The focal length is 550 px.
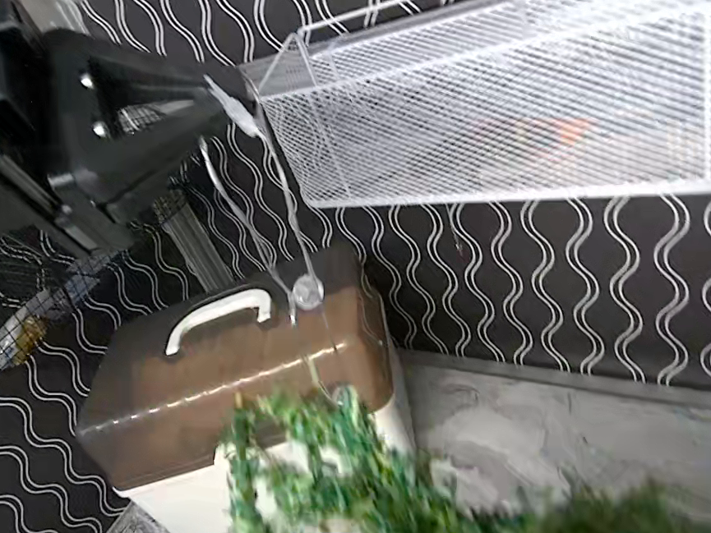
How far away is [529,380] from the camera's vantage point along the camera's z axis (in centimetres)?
66.5

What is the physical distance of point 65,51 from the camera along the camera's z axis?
0.823ft

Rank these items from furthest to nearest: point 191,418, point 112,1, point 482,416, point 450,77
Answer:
1. point 112,1
2. point 482,416
3. point 191,418
4. point 450,77

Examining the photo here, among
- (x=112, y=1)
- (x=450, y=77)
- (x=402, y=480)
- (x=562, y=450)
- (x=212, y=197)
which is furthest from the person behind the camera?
(x=212, y=197)

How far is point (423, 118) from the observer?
415 mm

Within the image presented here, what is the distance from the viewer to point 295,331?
546mm

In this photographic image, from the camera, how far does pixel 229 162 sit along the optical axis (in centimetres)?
77.4

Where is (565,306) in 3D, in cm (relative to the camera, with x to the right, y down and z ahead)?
(24.1, 4.5, 63.4)

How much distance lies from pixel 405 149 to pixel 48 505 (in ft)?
2.14

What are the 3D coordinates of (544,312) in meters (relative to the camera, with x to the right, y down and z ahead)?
(0.224, 0.053, 0.656)

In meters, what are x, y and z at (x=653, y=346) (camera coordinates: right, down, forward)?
(0.327, 0.084, 0.601)

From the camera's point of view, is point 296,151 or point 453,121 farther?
point 296,151

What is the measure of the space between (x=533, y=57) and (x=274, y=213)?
19.64 inches

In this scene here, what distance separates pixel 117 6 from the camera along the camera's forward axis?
0.71 meters

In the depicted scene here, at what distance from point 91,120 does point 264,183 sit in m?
0.53

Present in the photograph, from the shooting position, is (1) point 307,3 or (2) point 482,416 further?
(2) point 482,416

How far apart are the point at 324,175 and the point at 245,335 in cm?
18.2

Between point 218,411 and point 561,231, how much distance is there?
392mm

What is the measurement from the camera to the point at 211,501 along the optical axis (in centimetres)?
62.1

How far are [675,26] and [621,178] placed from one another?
9.3 cm

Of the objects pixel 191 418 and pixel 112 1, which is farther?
pixel 112 1

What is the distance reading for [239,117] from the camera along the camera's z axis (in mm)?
252

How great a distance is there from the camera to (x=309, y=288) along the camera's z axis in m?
0.59
